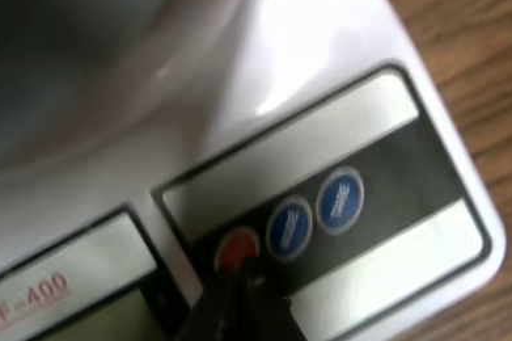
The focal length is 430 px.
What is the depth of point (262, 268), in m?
0.104
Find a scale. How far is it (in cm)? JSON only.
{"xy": [30, 269], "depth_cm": 10.2}
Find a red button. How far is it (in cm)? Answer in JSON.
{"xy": [240, 243], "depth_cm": 10.3}
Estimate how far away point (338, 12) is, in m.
0.103
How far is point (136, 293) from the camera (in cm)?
10.3
